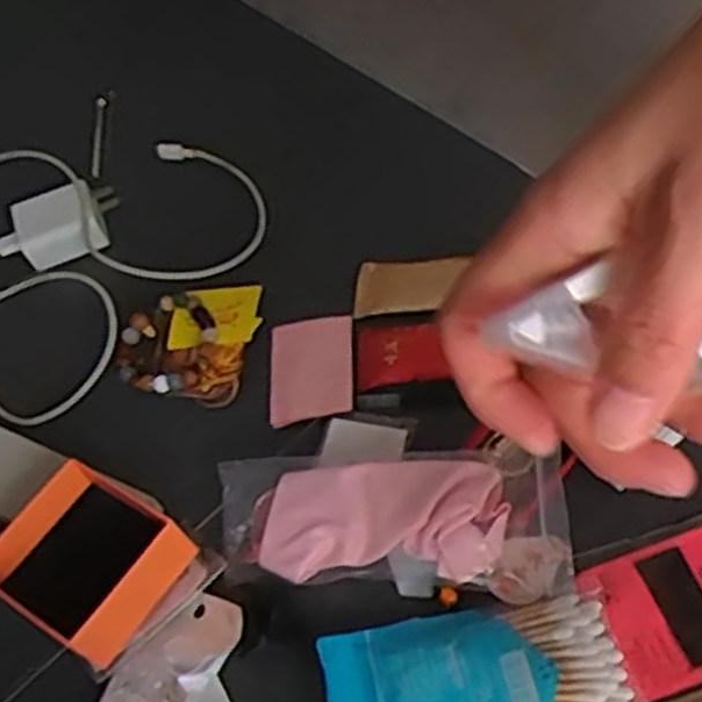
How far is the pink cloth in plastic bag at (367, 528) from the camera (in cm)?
47.5
